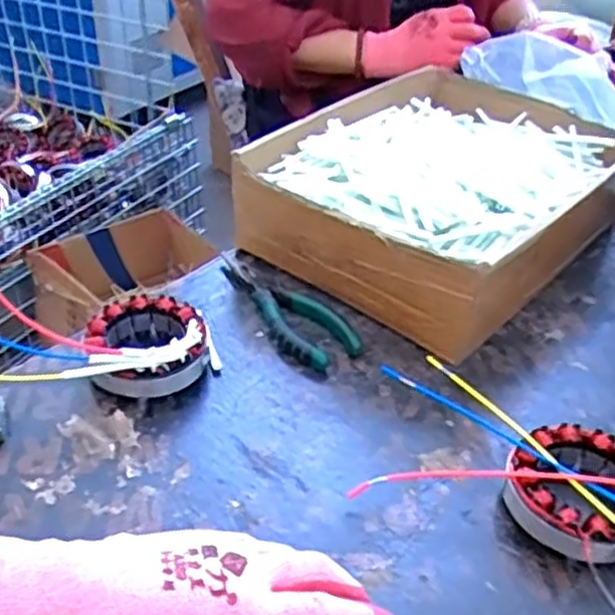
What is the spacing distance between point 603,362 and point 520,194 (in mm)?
149

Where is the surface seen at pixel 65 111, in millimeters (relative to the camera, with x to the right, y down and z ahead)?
(-484, -393, 1483)

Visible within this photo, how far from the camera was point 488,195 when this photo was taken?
0.602 m

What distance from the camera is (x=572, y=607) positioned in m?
0.404

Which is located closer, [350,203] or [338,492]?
[338,492]

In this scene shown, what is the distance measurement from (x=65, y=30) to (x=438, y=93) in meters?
0.942

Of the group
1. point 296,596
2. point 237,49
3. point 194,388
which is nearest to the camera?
point 296,596

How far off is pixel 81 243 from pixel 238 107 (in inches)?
12.92

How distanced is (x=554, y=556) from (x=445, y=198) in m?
0.274

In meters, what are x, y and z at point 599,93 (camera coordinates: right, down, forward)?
(0.273, -0.200, 0.705)

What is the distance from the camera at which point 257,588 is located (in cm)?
31.3

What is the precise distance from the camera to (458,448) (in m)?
0.493

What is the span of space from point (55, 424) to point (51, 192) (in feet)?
2.482

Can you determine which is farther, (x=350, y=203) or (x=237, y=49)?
(x=237, y=49)

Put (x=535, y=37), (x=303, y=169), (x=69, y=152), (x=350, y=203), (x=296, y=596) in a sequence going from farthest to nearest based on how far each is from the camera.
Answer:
1. (x=69, y=152)
2. (x=535, y=37)
3. (x=303, y=169)
4. (x=350, y=203)
5. (x=296, y=596)

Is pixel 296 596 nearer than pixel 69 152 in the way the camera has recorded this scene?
Yes

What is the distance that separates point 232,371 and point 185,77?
5.565ft

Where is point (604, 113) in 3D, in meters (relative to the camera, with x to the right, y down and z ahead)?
(0.281, -0.184, 0.713)

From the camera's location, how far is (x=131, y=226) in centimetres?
121.1

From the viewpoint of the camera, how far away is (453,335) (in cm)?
54.7

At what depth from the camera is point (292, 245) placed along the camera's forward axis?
61.5 cm

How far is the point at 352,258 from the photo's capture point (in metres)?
0.580

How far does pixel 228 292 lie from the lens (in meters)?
0.608
